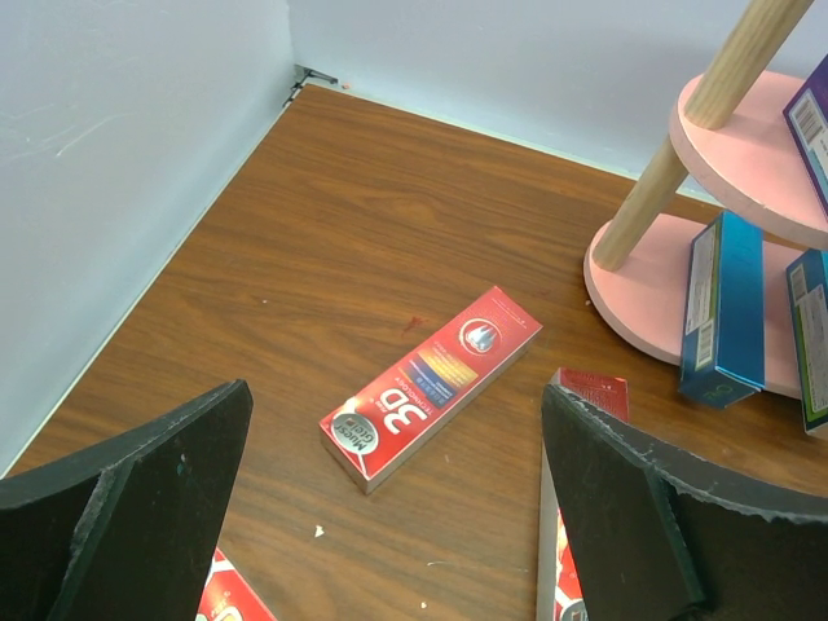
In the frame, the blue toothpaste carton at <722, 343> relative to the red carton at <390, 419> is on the right.
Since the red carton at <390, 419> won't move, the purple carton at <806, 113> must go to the left in the image to meet it.
